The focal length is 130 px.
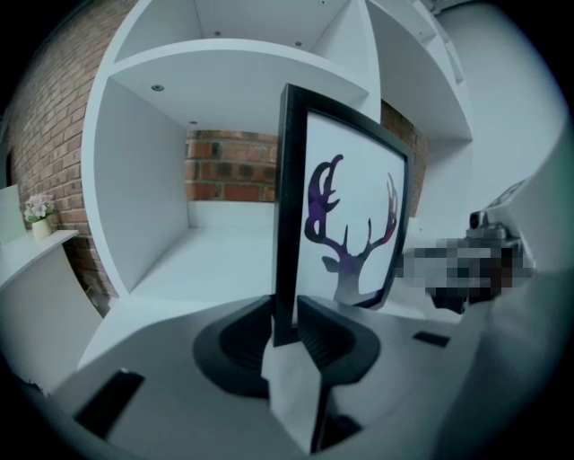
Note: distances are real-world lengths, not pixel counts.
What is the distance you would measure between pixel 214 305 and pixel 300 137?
17.8 cm

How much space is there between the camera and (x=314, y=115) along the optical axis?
0.291ft

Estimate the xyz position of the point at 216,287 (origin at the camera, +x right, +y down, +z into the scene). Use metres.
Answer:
(-0.085, 0.071, 0.149)

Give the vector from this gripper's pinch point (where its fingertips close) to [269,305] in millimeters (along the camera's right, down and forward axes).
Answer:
(-21, 7, -9)

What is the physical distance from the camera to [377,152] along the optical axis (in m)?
0.109

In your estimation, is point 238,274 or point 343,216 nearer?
point 343,216

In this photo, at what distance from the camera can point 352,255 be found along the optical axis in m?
0.122

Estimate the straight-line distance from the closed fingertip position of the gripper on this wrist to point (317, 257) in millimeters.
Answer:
36

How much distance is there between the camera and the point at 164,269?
0.504 ft

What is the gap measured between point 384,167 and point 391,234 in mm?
75

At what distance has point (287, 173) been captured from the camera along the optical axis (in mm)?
91

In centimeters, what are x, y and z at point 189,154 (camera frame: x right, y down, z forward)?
(-26.8, -21.0, 30.3)

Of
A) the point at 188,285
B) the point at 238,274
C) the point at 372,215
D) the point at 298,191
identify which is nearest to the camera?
the point at 298,191

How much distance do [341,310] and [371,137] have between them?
155 millimetres

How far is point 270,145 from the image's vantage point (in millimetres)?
357

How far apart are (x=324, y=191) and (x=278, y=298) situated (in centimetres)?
9.4

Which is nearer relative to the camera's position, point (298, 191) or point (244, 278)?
point (298, 191)

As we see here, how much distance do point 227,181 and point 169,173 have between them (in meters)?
0.179

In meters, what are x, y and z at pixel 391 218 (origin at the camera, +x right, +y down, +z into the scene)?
(0.118, -0.013, 0.128)

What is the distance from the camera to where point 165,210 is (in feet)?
0.628

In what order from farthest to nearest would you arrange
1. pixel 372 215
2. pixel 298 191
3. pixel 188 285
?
pixel 188 285
pixel 372 215
pixel 298 191

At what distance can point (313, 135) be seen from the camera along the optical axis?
0.304ft

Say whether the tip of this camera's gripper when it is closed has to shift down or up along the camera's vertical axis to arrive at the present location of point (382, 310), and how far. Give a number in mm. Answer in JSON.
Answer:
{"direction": "down", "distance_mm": 57}

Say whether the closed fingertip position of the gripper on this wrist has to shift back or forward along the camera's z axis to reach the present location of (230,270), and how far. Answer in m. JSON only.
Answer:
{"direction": "forward", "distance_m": 0.073}

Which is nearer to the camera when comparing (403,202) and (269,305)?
(269,305)

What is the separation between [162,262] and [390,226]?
314 millimetres

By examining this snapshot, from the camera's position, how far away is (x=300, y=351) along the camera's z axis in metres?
0.099
